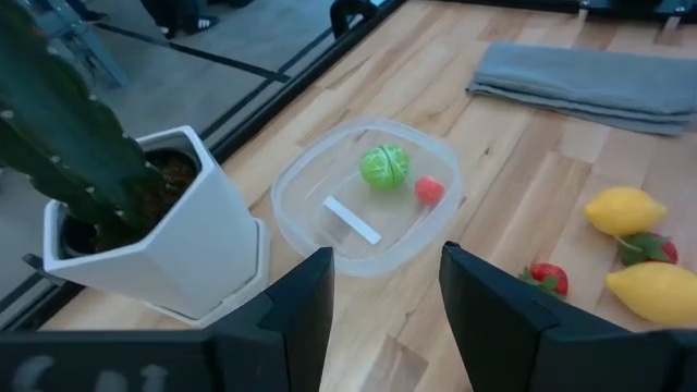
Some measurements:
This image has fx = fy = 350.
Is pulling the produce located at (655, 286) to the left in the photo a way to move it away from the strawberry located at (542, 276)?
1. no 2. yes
1
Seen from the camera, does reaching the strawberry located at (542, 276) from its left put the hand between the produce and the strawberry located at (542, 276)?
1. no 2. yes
1
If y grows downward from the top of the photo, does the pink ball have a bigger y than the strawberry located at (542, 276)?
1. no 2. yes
1
